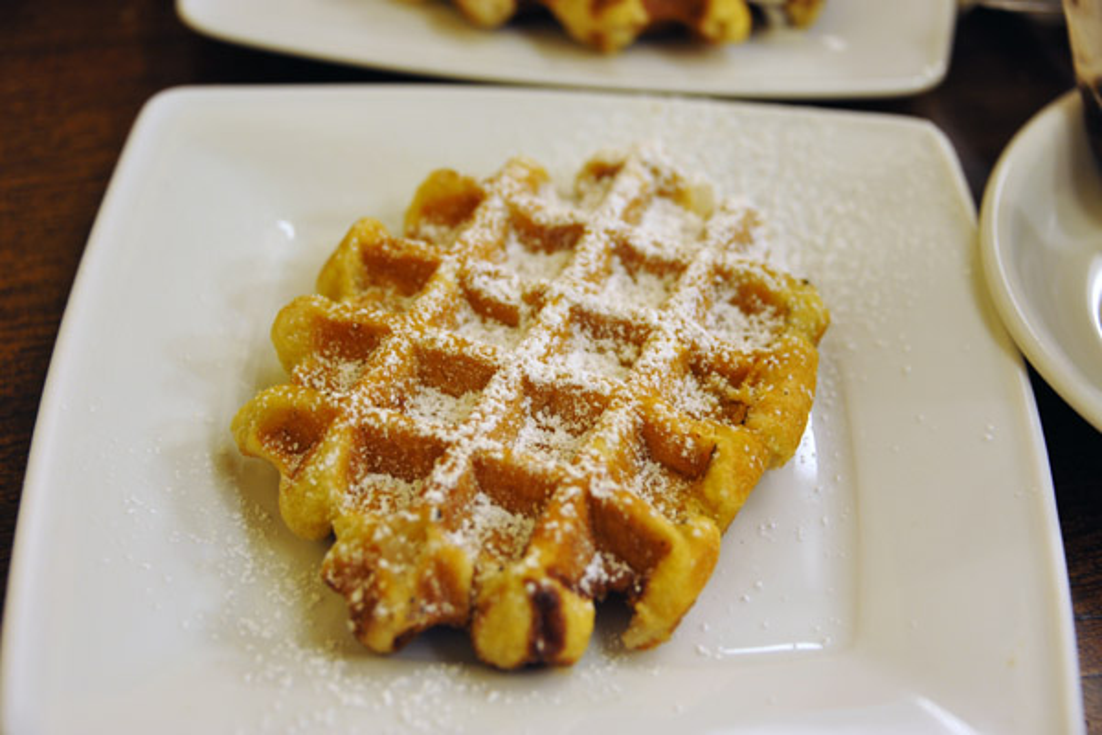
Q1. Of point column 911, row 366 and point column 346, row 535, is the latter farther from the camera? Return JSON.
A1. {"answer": false}

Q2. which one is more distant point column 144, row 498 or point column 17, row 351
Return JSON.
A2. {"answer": "point column 17, row 351"}

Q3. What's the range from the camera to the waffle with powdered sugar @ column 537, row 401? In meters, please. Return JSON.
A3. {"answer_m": 0.288}

